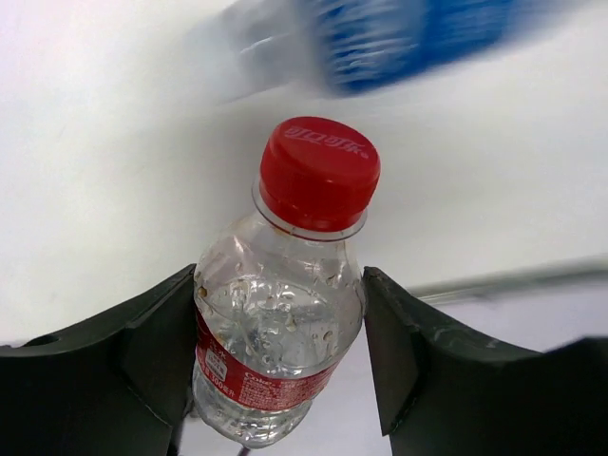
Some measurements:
The spot at (579, 286) is how far from the camera in cm?
27.0
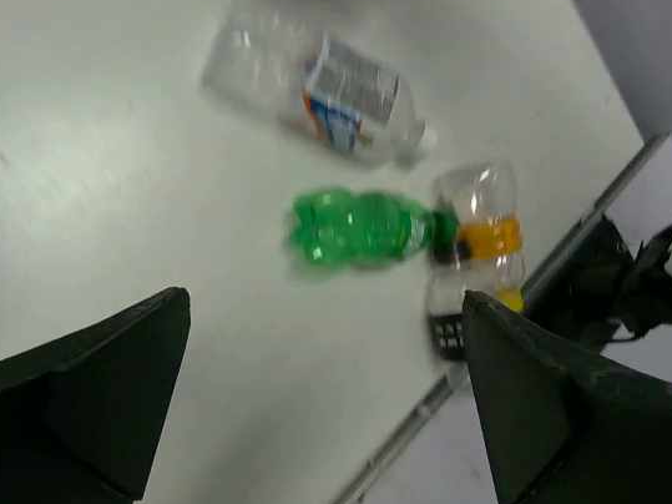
The spot at (237, 124) is how far from the camera in cm?
38.8
